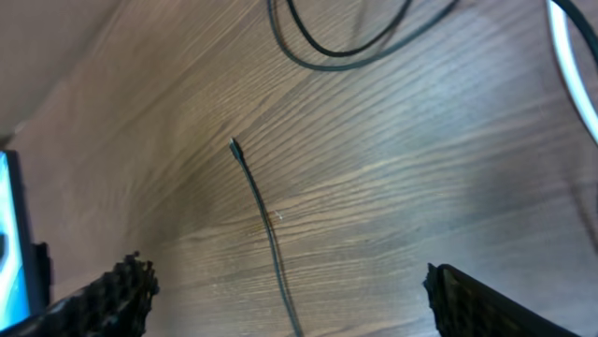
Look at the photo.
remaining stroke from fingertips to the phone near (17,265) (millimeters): 76
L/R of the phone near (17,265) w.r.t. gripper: left
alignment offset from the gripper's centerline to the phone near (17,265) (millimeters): left 178, down 66
